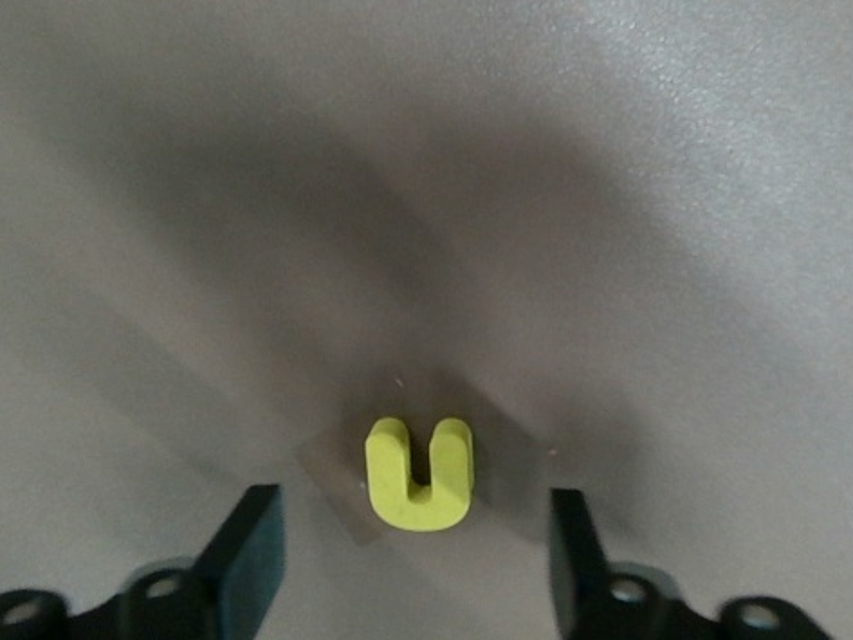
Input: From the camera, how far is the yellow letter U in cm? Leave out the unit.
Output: 15.6
